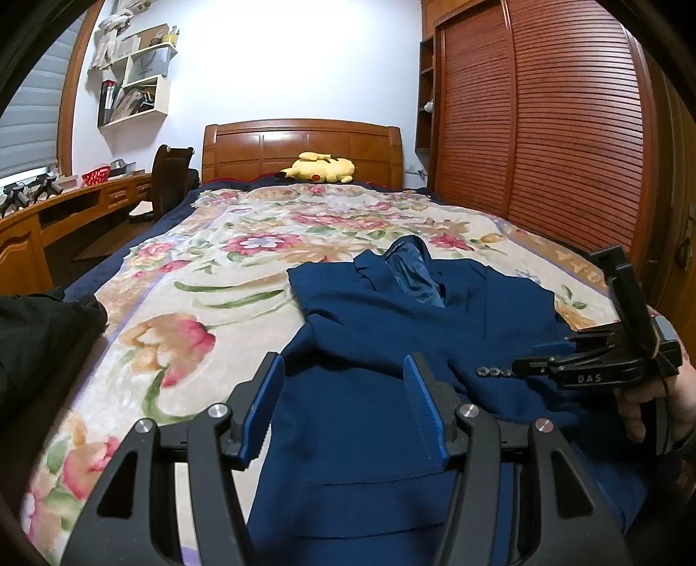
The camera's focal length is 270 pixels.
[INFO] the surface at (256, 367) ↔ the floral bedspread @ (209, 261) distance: 36.1 cm
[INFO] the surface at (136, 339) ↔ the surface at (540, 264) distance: 88.4 cm
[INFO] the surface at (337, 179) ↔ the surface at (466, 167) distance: 78.3 cm
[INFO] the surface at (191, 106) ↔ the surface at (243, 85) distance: 41.2 cm
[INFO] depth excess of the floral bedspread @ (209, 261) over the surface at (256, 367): 26.1 cm
